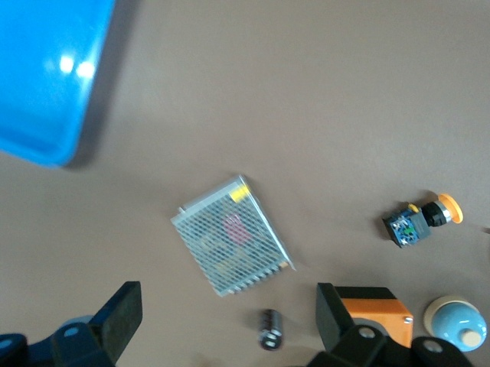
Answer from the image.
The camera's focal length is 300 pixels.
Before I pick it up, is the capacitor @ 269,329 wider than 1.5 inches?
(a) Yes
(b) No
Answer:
b
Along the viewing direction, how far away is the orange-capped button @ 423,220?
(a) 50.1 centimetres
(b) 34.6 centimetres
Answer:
b
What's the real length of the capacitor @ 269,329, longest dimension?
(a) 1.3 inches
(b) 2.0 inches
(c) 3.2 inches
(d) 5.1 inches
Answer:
b
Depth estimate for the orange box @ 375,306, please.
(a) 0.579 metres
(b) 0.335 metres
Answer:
b
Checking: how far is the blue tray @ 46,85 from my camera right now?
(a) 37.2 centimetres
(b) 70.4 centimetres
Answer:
a
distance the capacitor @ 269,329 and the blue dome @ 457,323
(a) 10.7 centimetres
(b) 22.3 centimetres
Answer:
b
